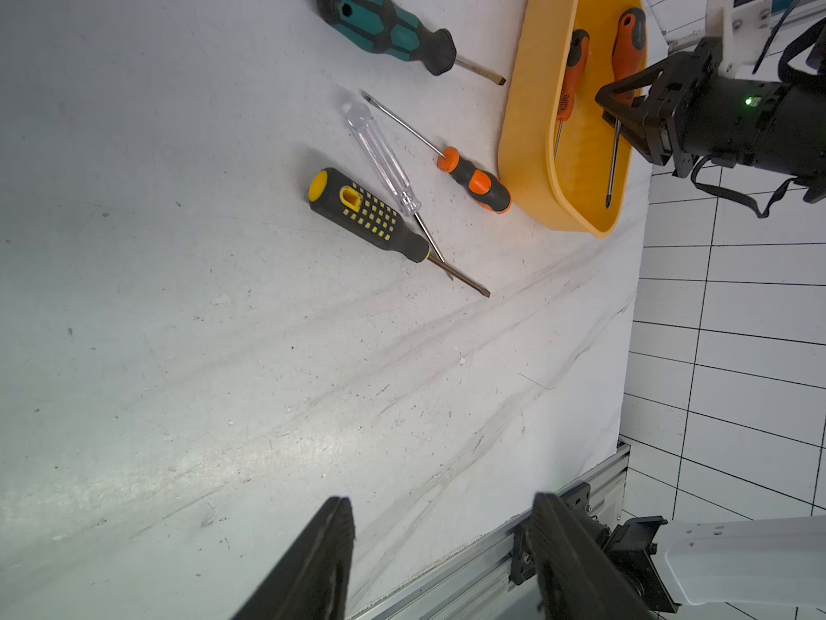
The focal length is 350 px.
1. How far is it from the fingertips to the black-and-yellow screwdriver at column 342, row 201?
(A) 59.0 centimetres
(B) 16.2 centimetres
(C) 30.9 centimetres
B
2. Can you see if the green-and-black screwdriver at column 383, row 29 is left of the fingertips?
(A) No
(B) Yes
B
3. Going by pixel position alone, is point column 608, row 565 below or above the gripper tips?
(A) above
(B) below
B
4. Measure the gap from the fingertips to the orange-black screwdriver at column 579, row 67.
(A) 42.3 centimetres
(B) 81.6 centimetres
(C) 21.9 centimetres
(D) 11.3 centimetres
A
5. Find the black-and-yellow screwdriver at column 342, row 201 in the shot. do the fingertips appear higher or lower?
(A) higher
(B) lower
B
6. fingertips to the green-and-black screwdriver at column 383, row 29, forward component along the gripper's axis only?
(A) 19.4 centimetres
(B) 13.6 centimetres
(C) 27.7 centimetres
A
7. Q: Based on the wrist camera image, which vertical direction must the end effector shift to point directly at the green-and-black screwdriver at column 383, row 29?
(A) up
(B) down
A
